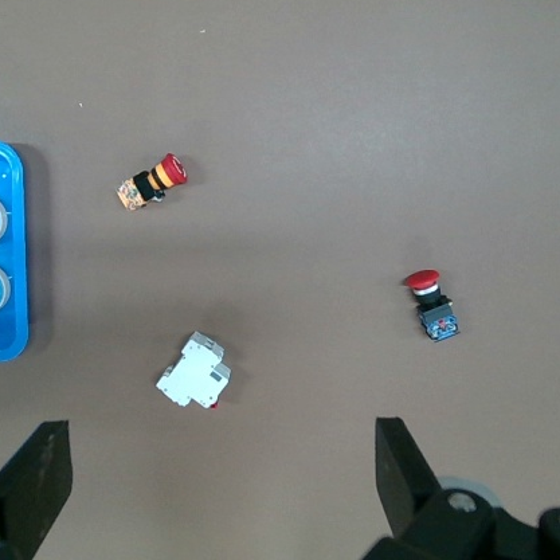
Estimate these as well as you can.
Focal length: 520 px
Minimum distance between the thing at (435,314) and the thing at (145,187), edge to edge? 11 inches
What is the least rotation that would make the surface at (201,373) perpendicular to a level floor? 88°
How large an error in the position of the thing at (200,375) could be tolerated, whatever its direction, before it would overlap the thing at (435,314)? 9 inches
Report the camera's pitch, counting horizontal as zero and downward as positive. 79°
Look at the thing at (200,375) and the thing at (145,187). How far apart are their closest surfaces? 6 inches
